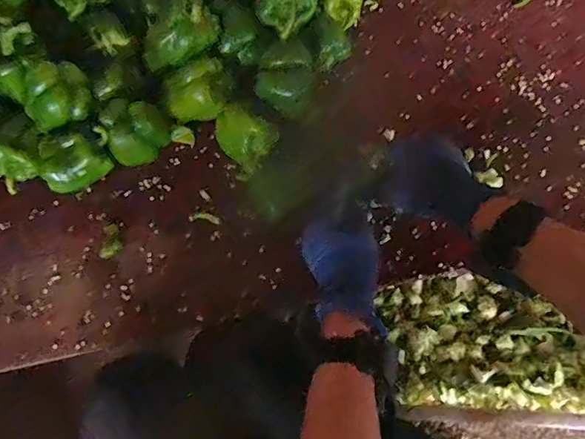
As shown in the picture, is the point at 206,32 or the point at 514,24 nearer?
the point at 206,32

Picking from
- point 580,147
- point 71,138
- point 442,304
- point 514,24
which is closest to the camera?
point 71,138

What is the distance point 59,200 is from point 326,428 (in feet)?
1.30

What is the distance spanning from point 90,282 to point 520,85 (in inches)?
23.09

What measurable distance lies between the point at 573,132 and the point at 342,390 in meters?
0.45

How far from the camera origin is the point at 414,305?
82.2 cm

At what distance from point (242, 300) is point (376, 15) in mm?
443

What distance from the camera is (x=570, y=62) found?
0.60 metres

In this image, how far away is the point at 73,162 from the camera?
19.79 inches

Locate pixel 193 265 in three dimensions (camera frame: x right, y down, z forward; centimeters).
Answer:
(-11.2, 5.1, 50.8)

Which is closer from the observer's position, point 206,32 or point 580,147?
point 206,32

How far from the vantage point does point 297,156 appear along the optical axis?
0.53m

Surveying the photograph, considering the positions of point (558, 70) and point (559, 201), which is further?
point (558, 70)

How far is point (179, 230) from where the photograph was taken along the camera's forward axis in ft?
1.72

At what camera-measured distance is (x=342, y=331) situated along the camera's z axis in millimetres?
408

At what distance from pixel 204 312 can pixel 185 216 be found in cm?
11.7

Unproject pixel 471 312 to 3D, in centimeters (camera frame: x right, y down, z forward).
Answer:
(32.4, 16.8, 81.5)

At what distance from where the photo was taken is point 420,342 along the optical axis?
2.549ft

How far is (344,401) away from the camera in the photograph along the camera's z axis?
0.38 meters

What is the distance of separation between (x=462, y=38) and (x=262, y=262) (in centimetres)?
42.0

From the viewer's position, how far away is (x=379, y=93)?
0.59 m

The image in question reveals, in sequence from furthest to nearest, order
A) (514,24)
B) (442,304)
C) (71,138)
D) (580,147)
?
(442,304) > (514,24) > (580,147) > (71,138)

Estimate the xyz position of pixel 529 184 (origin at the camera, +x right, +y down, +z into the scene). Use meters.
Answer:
(0.287, -0.043, 0.546)
